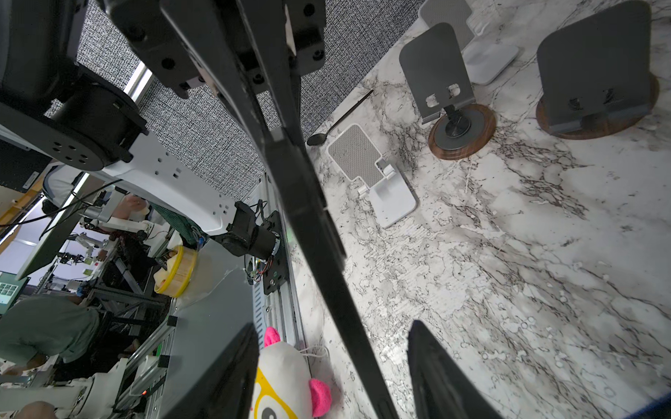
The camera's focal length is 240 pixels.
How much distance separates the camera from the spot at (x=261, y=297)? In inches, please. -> 20.8 in
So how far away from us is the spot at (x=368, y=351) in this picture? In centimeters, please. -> 8.4 cm
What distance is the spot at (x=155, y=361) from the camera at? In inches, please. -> 27.7 in
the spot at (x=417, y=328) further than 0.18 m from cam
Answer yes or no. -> no
